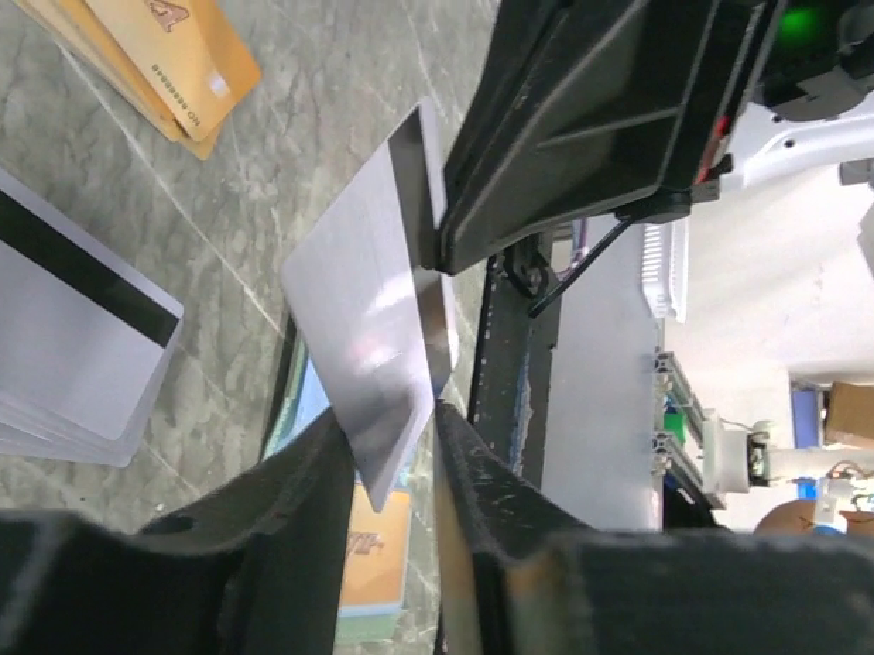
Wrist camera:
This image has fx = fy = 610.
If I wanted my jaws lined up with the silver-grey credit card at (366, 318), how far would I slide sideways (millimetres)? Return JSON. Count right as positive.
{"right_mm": -5}

